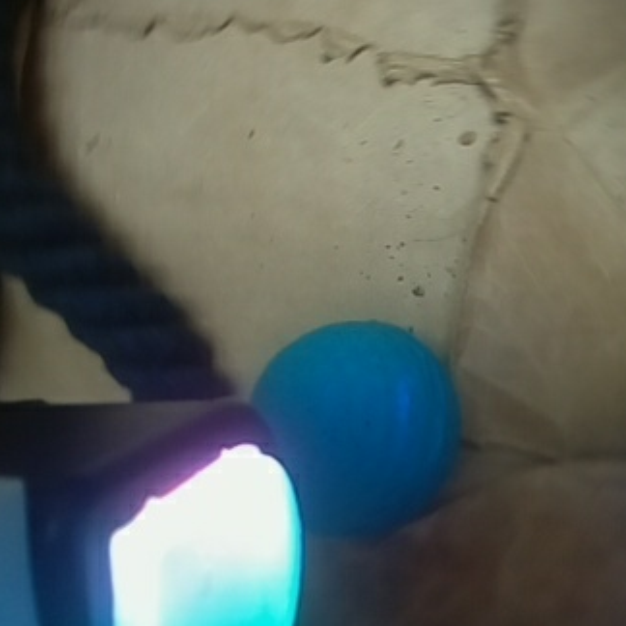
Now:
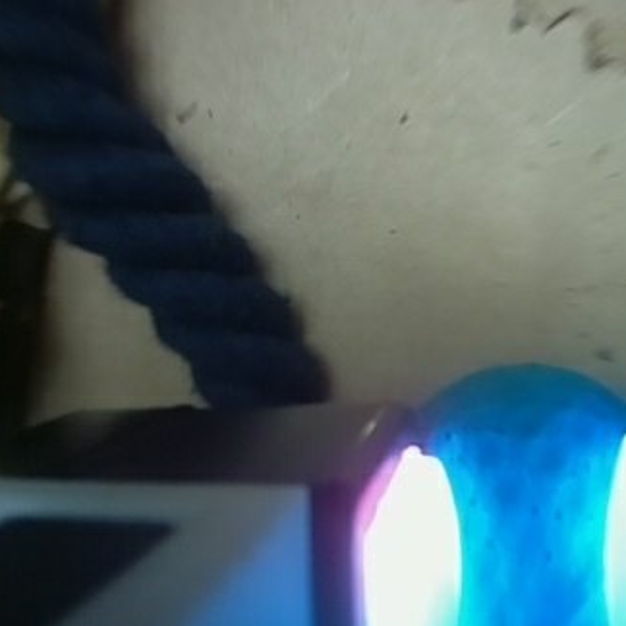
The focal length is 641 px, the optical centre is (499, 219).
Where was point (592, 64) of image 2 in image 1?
[384, 83]
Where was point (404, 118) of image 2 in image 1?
[251, 134]
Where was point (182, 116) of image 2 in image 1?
[89, 145]
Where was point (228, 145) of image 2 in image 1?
[125, 166]
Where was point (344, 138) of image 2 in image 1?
[209, 153]
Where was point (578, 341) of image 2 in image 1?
[394, 283]
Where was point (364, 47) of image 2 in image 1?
[217, 85]
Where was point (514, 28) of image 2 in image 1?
[324, 62]
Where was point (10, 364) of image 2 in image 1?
out of view
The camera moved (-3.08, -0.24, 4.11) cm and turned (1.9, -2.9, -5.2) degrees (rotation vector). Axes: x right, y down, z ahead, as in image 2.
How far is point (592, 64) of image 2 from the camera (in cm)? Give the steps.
In image 1: (384, 83)
Lens distortion: small
Without the rotation = (384, 83) rotated by (-1.9, 2.9, 5.2) degrees = (429, 98)
Shift in x = 429 - 592 = -163 px
Pixels from centre = 429 - 499 = -70 px
Depth = (focal length * move right - pixels from centre * move ahead) / shift = (641 * (-3.08) - (-70) * 4.11) / (-163) = (-1974.28 - (-287.7)) / (-163) = -1686.58 / (-163) = 10.3 cm
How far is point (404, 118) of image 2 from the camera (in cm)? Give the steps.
In image 1: (251, 134)
Lens distortion: small
Without the rotation = (251, 134) rotated by (-1.9, 2.9, 5.2) degrees = (296, 137)
Shift in x = 296 - 404 = -108 px
Pixels from centre = 296 - 499 = -203 px
Depth = (focal length * move right - pixels from centre * move ahead) / shift = (641 * (-3.08) - (-203) * 4.11) / (-108) = (-1974.28 - (-834.33)) / (-108) = -1139.95 / (-108) = 10.6 cm
